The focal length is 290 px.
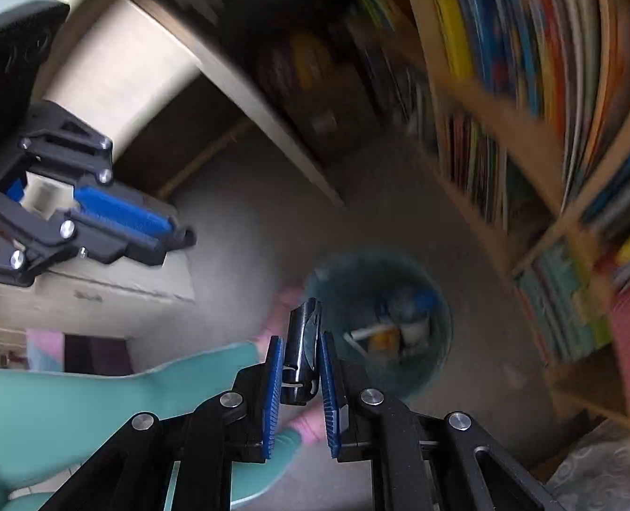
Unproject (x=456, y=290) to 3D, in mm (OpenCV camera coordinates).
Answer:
(337, 80, 620)

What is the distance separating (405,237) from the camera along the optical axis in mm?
702

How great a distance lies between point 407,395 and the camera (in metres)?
0.36

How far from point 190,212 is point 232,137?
1.094 ft

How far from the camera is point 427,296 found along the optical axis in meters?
0.41

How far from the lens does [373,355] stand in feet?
1.77

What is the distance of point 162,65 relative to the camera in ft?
0.78

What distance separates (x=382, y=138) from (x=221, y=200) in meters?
0.59

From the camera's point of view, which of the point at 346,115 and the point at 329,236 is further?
the point at 329,236

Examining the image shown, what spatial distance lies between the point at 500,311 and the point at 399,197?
390 millimetres

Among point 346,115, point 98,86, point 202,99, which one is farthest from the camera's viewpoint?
point 202,99

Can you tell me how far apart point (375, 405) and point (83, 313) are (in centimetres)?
89.4

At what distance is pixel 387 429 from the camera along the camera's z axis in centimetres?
5.9

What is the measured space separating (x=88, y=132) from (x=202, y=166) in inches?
42.10

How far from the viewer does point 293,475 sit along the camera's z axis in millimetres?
634

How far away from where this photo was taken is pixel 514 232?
57.7cm

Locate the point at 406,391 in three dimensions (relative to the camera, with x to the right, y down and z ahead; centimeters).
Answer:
(13.9, 19.9, 37.5)

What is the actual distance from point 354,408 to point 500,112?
0.41 m

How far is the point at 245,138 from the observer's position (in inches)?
40.31

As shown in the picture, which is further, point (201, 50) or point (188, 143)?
point (188, 143)

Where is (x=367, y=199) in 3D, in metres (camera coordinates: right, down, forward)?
(0.143, -0.154, 0.767)

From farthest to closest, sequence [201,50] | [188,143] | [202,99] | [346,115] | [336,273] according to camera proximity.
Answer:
[188,143], [202,99], [346,115], [336,273], [201,50]

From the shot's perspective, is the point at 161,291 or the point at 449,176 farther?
the point at 161,291
